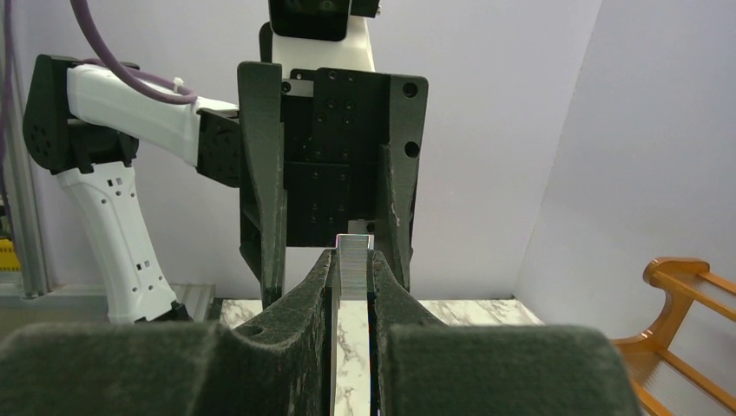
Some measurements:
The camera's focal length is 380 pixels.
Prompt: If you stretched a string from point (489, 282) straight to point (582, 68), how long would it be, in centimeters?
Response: 54.2

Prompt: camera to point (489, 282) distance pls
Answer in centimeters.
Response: 97.0

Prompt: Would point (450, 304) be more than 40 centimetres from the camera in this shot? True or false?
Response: true

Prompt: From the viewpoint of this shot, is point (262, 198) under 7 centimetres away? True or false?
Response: false

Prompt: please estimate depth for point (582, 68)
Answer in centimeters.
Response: 80.9

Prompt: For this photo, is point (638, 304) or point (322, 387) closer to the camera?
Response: point (322, 387)

